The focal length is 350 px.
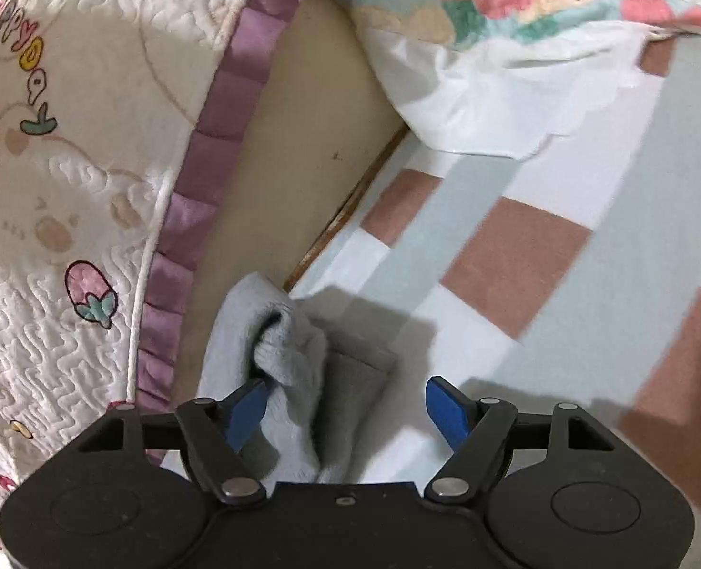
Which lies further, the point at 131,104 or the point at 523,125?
the point at 131,104

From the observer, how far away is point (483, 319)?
0.560 ft

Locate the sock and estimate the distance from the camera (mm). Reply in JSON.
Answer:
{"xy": [286, 370], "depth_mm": 145}

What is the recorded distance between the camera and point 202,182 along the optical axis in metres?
0.29

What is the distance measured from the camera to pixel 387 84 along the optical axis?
0.30m

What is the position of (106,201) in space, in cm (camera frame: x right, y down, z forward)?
(-22.8, -8.1, 26.9)

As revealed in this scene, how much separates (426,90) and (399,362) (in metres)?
0.24

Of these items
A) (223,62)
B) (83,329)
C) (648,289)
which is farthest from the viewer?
(83,329)

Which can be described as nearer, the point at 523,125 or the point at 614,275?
the point at 614,275

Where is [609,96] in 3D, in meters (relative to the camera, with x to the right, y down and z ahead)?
(0.163, -0.122, 0.156)

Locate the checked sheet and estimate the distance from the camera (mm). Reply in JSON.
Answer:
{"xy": [516, 259], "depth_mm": 171}

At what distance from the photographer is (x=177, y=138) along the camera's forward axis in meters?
0.27

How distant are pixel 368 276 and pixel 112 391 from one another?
338 mm

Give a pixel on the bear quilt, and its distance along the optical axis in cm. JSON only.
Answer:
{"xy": [62, 212], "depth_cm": 25.7}

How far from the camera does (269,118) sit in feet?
0.95

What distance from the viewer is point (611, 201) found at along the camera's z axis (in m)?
0.14

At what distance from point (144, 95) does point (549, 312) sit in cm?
33.8

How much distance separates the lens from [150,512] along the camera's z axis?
0.04 metres

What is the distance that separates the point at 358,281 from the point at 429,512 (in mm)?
230

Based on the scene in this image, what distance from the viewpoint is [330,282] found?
30.9 cm
